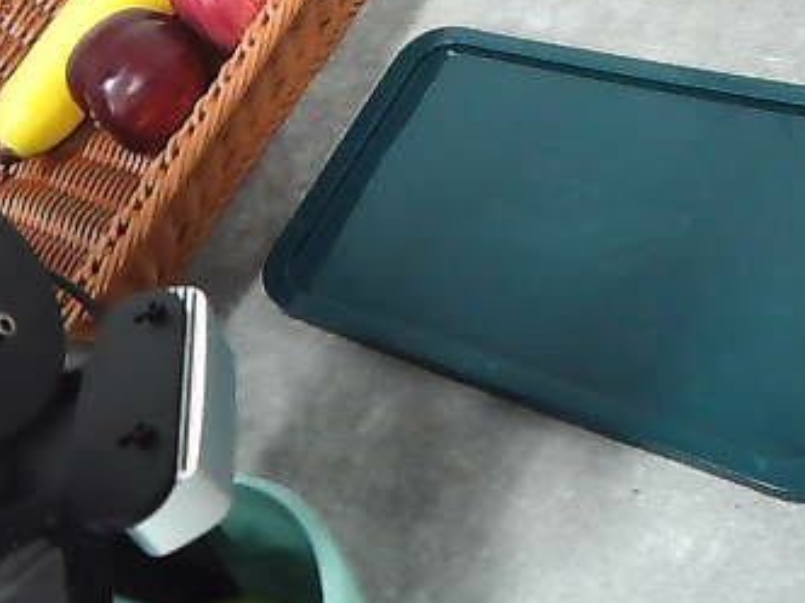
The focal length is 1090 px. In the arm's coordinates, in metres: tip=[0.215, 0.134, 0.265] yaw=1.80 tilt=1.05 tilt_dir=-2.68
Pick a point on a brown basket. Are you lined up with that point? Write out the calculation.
Brown basket: pixel (263, 25)
Going straight down, the gripper lands: below the image
Error right in the image ≈ -0.156 m
Error up in the image ≈ 0.336 m
Image right, in the arm's axes = (cos(yaw), sin(yaw)) = (cos(1.80), sin(1.80)) = (-0.227, 0.974)
Image up, in the arm's axes = (-sin(yaw), cos(yaw)) = (-0.974, -0.227)
Move = error right × image right + error up × image up = -0.156 × (-0.227, 0.974) + 0.336 × (-0.974, -0.227) = (-0.292, -0.228) m
Goal = tip + move = (0.215, 0.134) + (-0.292, -0.228) = (-0.077, -0.094) m
Distance to move = √((-0.292)² + (-0.228)²) = 0.370 m
Lined up (within 0.02 m)? 0.370 ≥ 0.02, so no
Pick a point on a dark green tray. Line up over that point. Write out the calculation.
Dark green tray: pixel (638, 243)
Going straight down, the gripper lands: below the image
Error right in the image ≈ -0.016 m
Error up in the image ≈ 0.226 m
Image right, in the arm's axes = (cos(yaw), sin(yaw)) = (cos(1.80), sin(1.80)) = (-0.227, 0.974)
Image up, in the arm's axes = (-sin(yaw), cos(yaw)) = (-0.974, -0.227)
Move = error right × image right + error up × image up = -0.016 × (-0.227, 0.974) + 0.226 × (-0.974, -0.227) = (-0.216, -0.067) m
Goal = tip + move = (0.215, 0.134) + (-0.216, -0.067) = (-0.001, 0.067) m
Distance to move = √((-0.216)² + (-0.067)²) = 0.226 m
Lined up before the move (within 0.02 m)? 0.226 ≥ 0.02, so no
